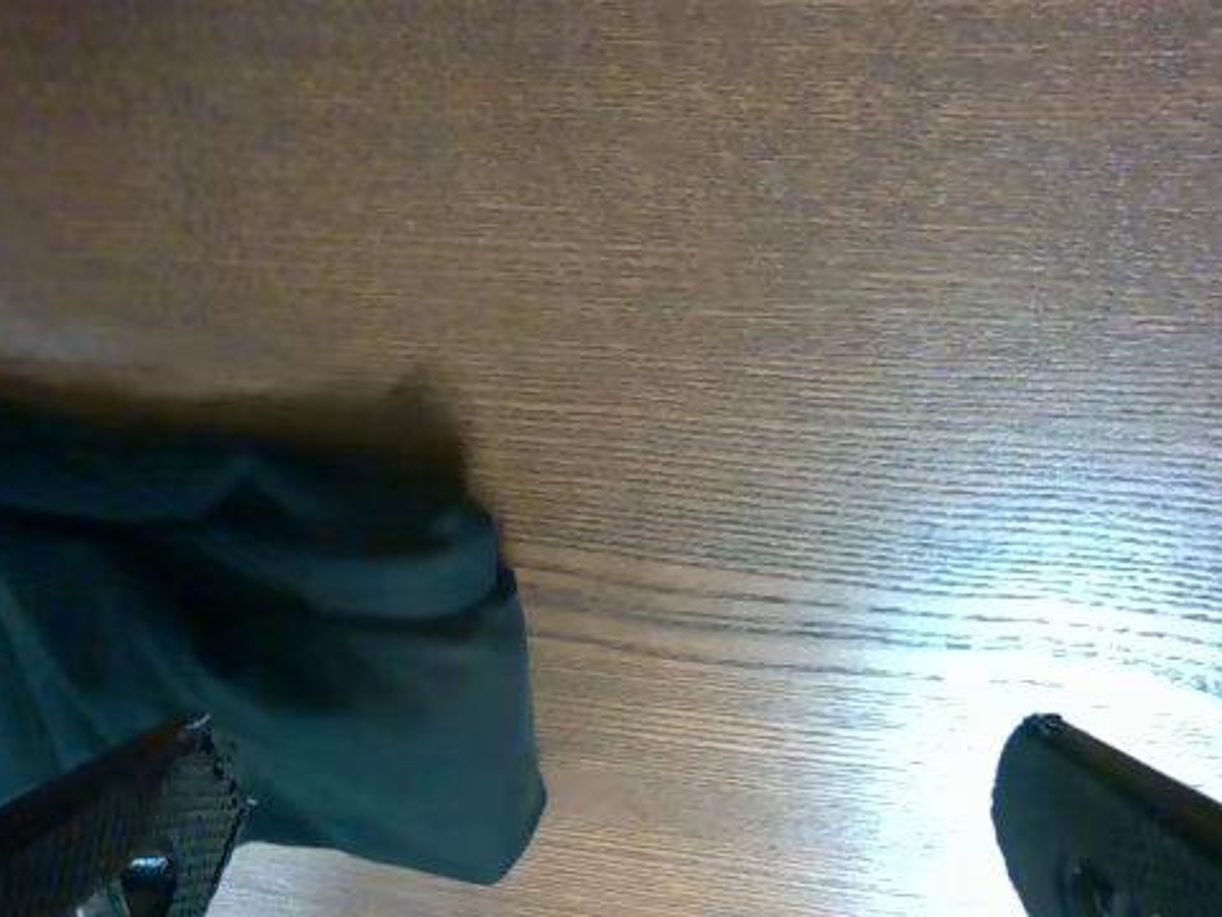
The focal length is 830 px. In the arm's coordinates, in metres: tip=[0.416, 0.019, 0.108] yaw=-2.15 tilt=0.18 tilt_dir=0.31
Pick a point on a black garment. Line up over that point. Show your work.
Black garment: pixel (80, 584)
Spot straight below the gripper: (681, 452)
Offset right in the picture ≈ -0.148 m
Offset up in the picture ≈ -0.032 m
Picture right, in the arm's axes = (cos(yaw), sin(yaw)) = (cos(-2.15), sin(-2.15)) = (-0.547, -0.837)
Picture up, in the arm's axes = (-sin(yaw), cos(yaw)) = (0.837, -0.547)
Move = offset right × picture right + offset up × picture up = -0.148 × (-0.547, -0.837) + (-0.032) × (0.837, -0.547) = (0.054, 0.141) m
New position = tip + move = (0.416, 0.019) + (0.054, 0.141) = (0.470, 0.160) m
Length of the move = √(0.054² + 0.141²) = 0.151 m
Lined up before the move (within 0.02 m)? 0.151 ≥ 0.02, so no
